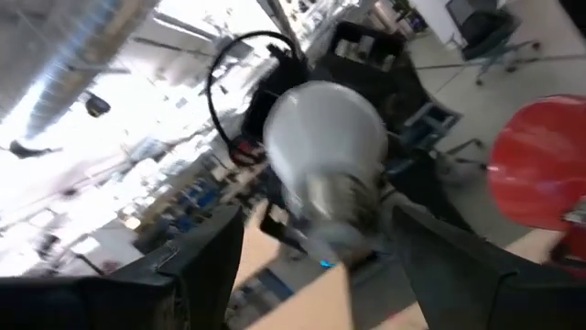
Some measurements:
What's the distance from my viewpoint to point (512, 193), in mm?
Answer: 264 millimetres from the camera.
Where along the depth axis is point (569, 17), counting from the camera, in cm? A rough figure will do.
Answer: 48 centimetres from the camera.
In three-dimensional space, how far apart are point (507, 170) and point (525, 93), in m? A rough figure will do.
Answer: Looks like 3.35 metres.
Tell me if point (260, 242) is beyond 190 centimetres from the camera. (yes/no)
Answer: Yes
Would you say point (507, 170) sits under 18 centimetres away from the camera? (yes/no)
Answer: No
